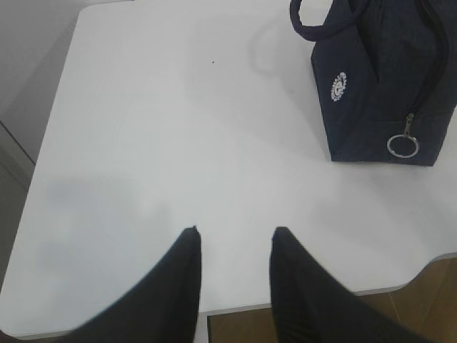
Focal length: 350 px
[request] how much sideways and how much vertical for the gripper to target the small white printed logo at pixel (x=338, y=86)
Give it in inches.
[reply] right by 5.2 inches and up by 0.1 inches
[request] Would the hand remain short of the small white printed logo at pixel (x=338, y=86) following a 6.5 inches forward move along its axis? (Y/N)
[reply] Y
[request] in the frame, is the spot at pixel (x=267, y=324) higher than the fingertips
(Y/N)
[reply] N
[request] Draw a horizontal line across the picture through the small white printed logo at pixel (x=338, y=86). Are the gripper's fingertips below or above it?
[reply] below
